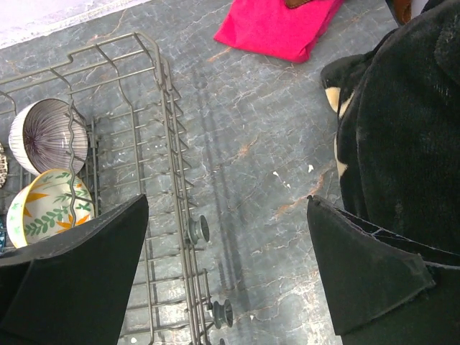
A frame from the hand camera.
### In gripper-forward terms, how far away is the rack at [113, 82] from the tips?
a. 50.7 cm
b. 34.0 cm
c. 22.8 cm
b.

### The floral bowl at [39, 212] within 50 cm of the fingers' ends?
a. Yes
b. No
a.

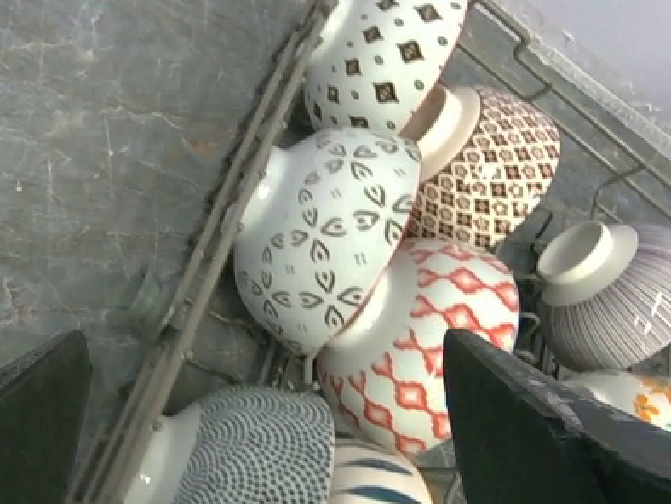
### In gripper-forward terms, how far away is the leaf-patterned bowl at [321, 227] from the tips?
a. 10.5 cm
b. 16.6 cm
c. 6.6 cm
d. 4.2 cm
a.

